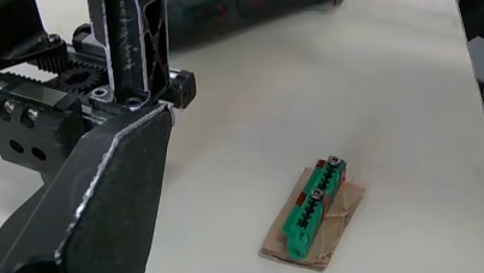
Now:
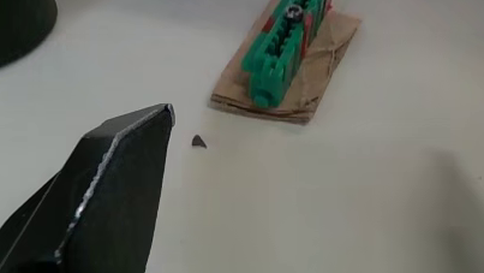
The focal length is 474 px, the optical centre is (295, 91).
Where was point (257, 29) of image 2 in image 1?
[292, 201]
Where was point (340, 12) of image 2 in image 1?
[351, 182]
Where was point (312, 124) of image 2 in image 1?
[327, 271]
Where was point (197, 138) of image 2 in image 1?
out of view
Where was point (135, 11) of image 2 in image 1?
[212, 178]
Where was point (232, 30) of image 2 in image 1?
[276, 195]
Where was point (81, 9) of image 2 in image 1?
[176, 175]
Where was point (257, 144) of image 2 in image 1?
out of view
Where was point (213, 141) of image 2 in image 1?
out of view
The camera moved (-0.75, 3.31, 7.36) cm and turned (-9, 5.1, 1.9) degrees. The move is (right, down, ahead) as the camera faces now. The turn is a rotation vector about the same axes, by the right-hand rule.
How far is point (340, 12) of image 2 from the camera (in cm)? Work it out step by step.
In image 1: (351, 182)
Lens distortion: small
With the camera's turn undone = (351, 182) rotated by (9, -5.1, -1.9) degrees = (310, 105)
Parallax in y = 105 - 12 = 93 px
Pixels from centre = 105 - 91 = 14 px
Depth = (focal length * move down - pixels from centre * move ahead) / parallax = (474 * 3.31 - 14 * 7.36) / 93 = (1568.94 - 103.04) / 93 = 1465.9 / 93 = 15.8 cm
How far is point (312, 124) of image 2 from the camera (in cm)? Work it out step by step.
In image 1: (327, 271)
Lens distortion: small
With the camera's turn undone = (327, 271) rotated by (9, -5.1, -1.9) degrees = (289, 189)
Parallax in y = 189 - 124 = 65 px
Pixels from centre = 189 - 91 = 98 px
Depth = (focal length * move down - pixels from centre * move ahead) / parallax = (474 * 3.31 - 98 * 7.36) / 65 = (1568.94 - 721.28) / 65 = 847.66 / 65 = 13.0 cm
